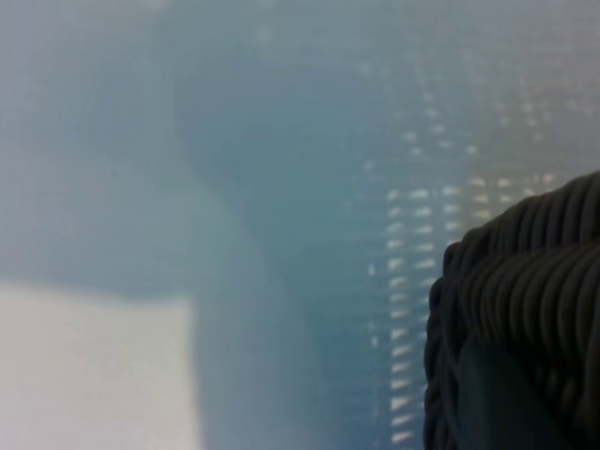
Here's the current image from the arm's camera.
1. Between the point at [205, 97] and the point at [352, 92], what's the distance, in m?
0.042
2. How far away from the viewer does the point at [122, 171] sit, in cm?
11.9
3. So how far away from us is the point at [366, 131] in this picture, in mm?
141
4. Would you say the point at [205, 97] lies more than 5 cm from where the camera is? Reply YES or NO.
YES
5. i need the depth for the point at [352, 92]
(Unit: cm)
14.0
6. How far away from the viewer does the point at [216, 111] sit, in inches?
5.0
